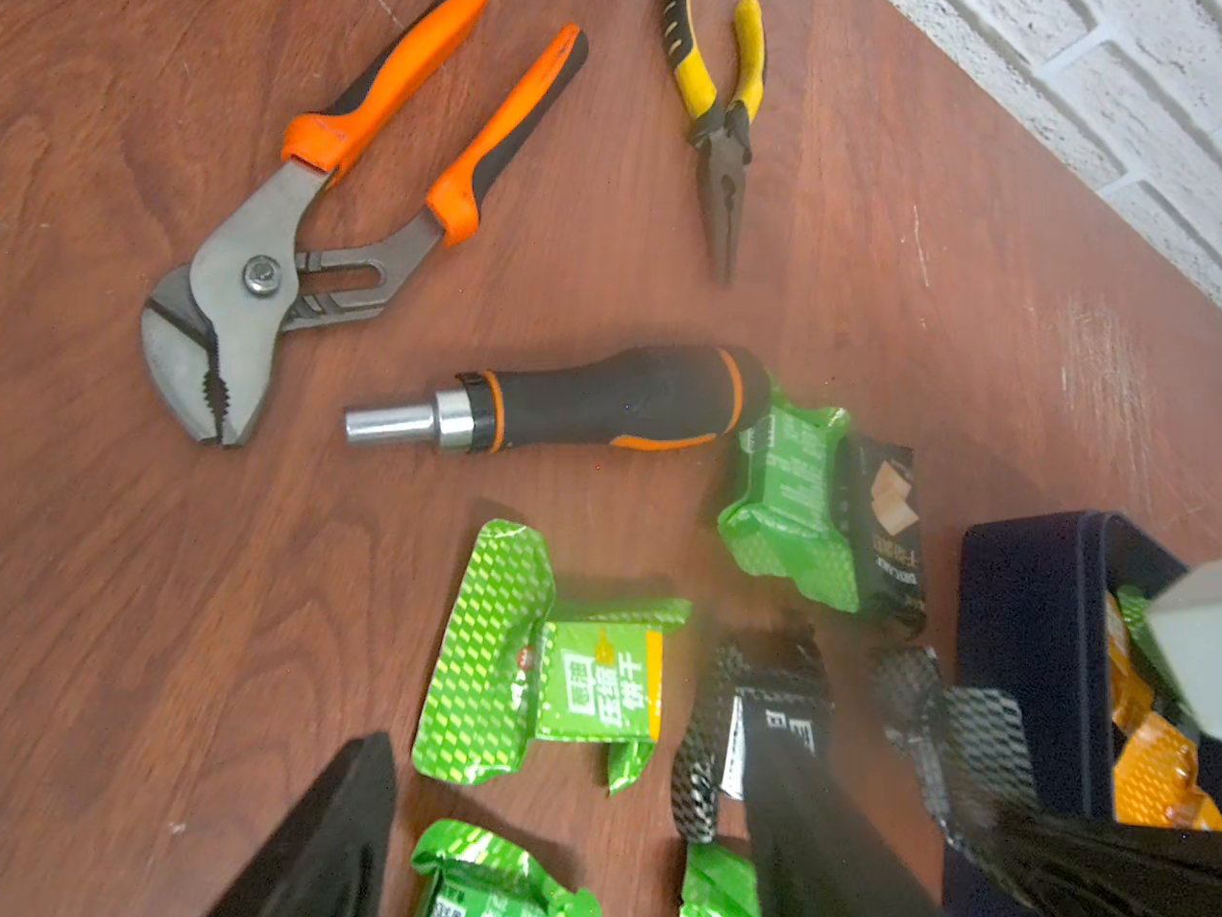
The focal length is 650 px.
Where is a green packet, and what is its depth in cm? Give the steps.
Location: (547, 671)
Endpoints: (441, 641), (660, 703)
Span in pixels = sqrt((660 - 441)^2 + (703 - 641)^2) = 228 px
True span: about 6.9 cm
Depth = focal length * true span / span in pixels = 650 * 6.9 / 228 = 19.7 cm
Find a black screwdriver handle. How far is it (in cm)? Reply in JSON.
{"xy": [669, 395], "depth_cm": 22.0}
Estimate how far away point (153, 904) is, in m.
0.150
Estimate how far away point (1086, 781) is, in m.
0.241
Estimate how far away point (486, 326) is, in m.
0.230
